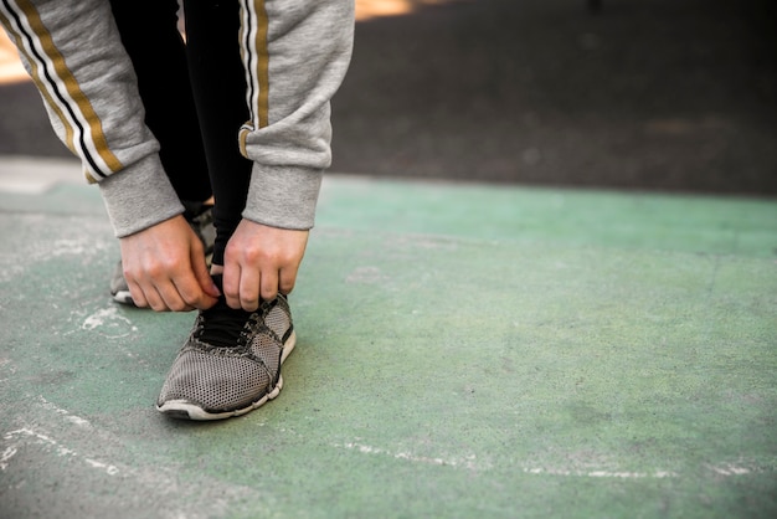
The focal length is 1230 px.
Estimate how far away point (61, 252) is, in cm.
187.2
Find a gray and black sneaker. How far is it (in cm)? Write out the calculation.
Pixel: (230, 361)
Edge pixels: (168, 415), (289, 311)
Apparent size = sqrt((289 - 168)^2 + (415 - 311)^2) = 160 px
Actual size: about 18.3 cm
Distance from the camera = focal length * actual size / apparent size = 1230 * 18.3 / 160 = 140.7 cm
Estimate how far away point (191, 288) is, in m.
1.332
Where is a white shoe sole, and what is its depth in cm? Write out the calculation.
Pixel: (206, 416)
Edge pixels: (171, 417), (296, 343)
Apparent size = sqrt((296 - 171)^2 + (417 - 343)^2) = 145 px
Actual size: about 15.8 cm
Distance from the camera = focal length * actual size / apparent size = 1230 * 15.8 / 145 = 134.0 cm
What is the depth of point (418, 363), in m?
1.484
